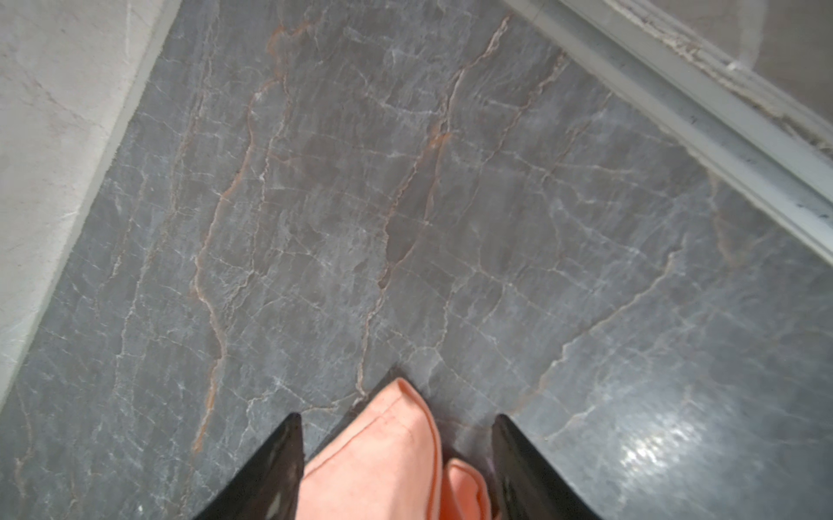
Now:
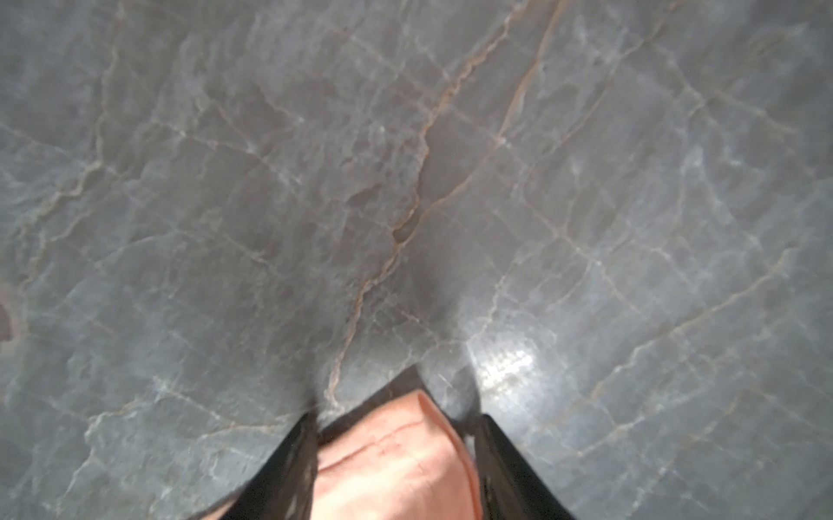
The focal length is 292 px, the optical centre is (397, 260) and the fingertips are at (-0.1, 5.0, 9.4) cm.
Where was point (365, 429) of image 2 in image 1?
[374, 406]
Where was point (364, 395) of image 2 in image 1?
[376, 385]
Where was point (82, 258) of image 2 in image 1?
[246, 315]
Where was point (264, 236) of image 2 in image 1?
[317, 294]
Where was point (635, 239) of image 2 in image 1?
[532, 265]
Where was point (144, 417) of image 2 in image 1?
[271, 401]
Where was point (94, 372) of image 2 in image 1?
[250, 374]
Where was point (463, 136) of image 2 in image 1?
[405, 225]
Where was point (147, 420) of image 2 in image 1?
[272, 403]
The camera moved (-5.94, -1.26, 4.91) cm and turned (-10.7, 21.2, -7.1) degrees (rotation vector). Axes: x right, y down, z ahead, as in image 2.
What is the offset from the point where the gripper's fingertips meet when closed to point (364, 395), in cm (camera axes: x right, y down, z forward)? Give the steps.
In image 1: (376, 385)
Lens distortion: small
Without the rotation = (376, 385) rotated by (10.7, -21.2, 7.1) degrees = (251, 323)
Disparity in x = 251 - 364 = -113 px
Pixels from centre = 251 - 397 = -146 px
Depth = (focal length · move right - pixels from centre · move ahead) / disparity = (292 · (-5.94) - (-146) · 4.91) / (-113) = (-1734.48 - (-716.86)) / (-113) = -1017.62 / (-113) = 9.0 cm
Right of the camera ≈ -1.0 cm
Down from the camera ≈ 3.9 cm
From the fingertips = (right, down, depth) - fingertips = (-1.0, 3.9, 9.0) - (-0.1, 5.0, 9.4) = (-0.9, -1.1, -0.4) cm
Between the fingers? maybe
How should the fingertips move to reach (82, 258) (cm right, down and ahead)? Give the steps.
In image 1: (246, 315)
Lens distortion: small, but non-square pixels can throw off triangulation
Depth ≈ 8.0 cm
Right of the camera = (x - centre x) · depth / focal length = (82 - 397) · 8.0 / 292 = -8.6 cm
Down from the camera = (y - centre y) · depth / focal length = (258 - 260) · 8.0 / 292 = -0.1 cm
From the fingertips = (right, down, depth) - fingertips = (-8.6, -0.1, 8.0) - (-0.1, 5.0, 9.4) = (-8.5, -5.1, -1.4) cm
Between the fingers? no
